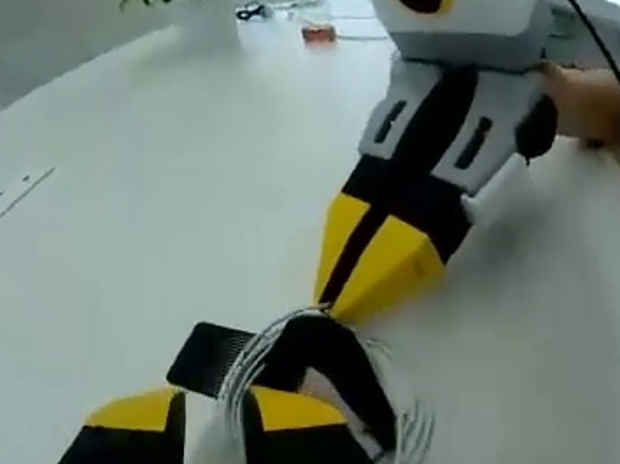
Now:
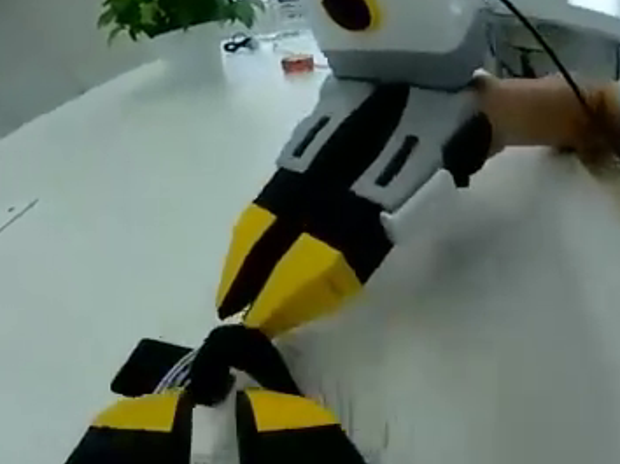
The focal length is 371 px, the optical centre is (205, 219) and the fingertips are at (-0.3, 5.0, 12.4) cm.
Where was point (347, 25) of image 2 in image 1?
[416, 7]
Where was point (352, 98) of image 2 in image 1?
[423, 82]
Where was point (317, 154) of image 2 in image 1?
[400, 140]
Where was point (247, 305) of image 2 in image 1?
[339, 290]
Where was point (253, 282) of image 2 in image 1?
[345, 268]
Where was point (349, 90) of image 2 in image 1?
[418, 72]
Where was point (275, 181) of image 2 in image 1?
[361, 168]
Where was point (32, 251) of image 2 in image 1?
[51, 225]
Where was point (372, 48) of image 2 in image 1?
[440, 30]
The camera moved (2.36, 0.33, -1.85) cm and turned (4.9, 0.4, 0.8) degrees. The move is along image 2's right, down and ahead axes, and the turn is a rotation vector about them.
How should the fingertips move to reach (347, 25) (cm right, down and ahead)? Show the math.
In image 1: (416, 7)
Lens distortion: too large to triangulate
Estimated depth ≈ 13.0 cm
Right of the camera ≈ 5.9 cm
Down from the camera ≈ -8.0 cm
From the fingertips = (right, down, depth) - fingertips = (5.9, -8.0, 13.0) - (-0.3, 5.0, 12.4) = (6.2, -13.0, 0.6) cm
Between the fingers? no
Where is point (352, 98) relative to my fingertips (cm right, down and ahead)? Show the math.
In image 1: (423, 82)
Lens distortion: too large to triangulate
Estimated depth ≈ 16.0 cm
Right of the camera ≈ 7.0 cm
Down from the camera ≈ -5.7 cm
From the fingertips = (right, down, depth) - fingertips = (7.0, -5.7, 16.0) - (-0.3, 5.0, 12.4) = (7.3, -10.7, 3.6) cm
Between the fingers? no
